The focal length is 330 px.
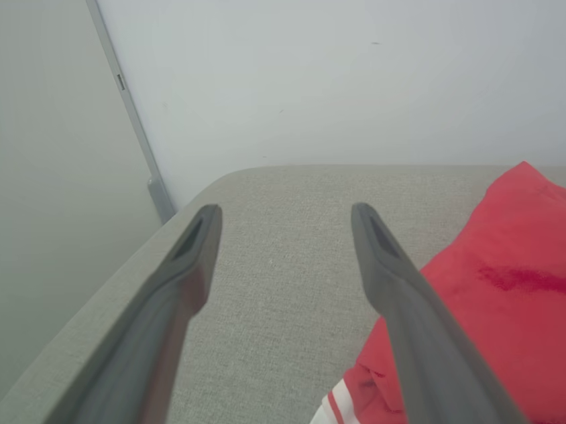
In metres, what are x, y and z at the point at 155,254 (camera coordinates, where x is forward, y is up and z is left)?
(0.418, -0.052, 0.159)

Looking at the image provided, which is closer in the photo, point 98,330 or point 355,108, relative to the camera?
point 98,330

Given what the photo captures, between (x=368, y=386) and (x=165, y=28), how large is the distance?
0.785 meters

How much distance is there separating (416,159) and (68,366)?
652mm

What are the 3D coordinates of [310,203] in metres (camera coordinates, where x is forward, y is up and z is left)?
(0.437, 0.012, -0.038)

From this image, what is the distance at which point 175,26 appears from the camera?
27.30 inches

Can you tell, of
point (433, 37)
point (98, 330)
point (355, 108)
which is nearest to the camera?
point (98, 330)

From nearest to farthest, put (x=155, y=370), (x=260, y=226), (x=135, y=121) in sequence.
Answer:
(x=155, y=370) → (x=260, y=226) → (x=135, y=121)

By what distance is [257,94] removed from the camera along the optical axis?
0.719 meters

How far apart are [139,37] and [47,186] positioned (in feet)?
1.266

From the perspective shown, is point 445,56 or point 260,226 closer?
point 260,226

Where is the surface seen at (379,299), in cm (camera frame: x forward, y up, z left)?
(8.2, -2.2, -2.4)

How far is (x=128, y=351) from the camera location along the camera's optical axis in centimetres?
6.4

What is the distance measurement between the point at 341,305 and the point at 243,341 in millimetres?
87

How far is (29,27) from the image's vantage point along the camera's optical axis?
23.49 inches

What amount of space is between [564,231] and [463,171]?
0.770 ft

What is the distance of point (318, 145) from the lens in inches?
28.96

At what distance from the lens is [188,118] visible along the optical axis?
82.0 centimetres

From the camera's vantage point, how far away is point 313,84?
0.663m

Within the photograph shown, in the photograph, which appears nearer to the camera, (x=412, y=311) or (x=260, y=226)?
(x=412, y=311)

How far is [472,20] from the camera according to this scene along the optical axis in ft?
1.661

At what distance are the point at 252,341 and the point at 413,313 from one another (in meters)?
0.232

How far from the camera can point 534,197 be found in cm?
26.0
